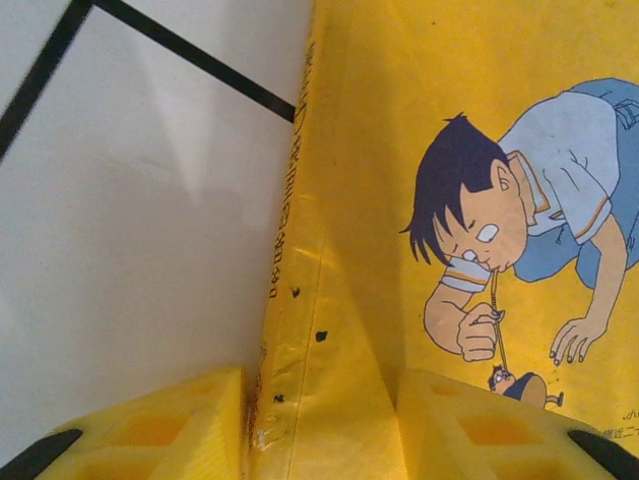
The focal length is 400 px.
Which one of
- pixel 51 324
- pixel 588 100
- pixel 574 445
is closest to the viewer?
pixel 574 445

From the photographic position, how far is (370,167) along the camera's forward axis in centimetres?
9.1

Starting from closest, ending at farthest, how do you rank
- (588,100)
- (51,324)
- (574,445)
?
(574,445) → (51,324) → (588,100)

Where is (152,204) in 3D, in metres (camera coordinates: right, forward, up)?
(-0.036, 0.087, 0.008)

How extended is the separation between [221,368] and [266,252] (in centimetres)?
2.8

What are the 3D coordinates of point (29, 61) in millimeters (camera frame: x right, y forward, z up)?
(-58, 79, 36)

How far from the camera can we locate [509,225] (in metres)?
0.102

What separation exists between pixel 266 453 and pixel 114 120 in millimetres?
77

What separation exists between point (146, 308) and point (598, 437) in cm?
8.7

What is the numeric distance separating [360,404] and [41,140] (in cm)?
8.8

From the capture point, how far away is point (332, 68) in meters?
0.088

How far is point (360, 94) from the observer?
9.0cm

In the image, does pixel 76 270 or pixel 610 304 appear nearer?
pixel 76 270

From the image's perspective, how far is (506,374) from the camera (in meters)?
0.103

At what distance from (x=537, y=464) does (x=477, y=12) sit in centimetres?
9.7

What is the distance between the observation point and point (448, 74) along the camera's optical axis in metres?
0.097

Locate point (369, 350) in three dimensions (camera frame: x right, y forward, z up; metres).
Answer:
(0.011, 0.091, -0.025)

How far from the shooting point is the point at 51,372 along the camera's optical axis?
81mm

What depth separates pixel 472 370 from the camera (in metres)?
0.100

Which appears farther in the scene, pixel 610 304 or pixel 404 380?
pixel 610 304

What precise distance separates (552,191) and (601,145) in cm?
2.1

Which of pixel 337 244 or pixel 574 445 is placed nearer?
pixel 574 445

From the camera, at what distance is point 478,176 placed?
9.9cm
